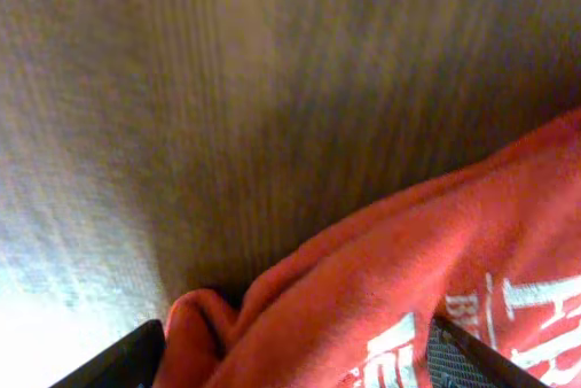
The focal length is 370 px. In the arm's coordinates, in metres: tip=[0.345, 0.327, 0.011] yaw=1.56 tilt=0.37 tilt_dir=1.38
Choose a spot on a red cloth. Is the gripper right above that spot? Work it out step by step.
Red cloth: at (513, 247)
Spot straight below the gripper: (296, 338)
Error right in the image ≈ 0.056 m
Error up in the image ≈ 0.021 m
Image right, in the arm's axes = (cos(yaw), sin(yaw)) = (cos(1.56), sin(1.56)) = (0.011, 1.000)
Image up, in the arm's axes = (-sin(yaw), cos(yaw)) = (-1.000, 0.011)
Move = error right × image right + error up × image up = 0.056 × (0.011, 1.000) + 0.021 × (-1.000, 0.011) = (-0.020, 0.056) m
Goal = tip + move = (0.345, 0.327) + (-0.020, 0.056) = (0.325, 0.383) m
Length of the move = √((-0.020)² + 0.056²) = 0.059 m
Lined up (within 0.02 m)? 0.059 ≥ 0.02, so no
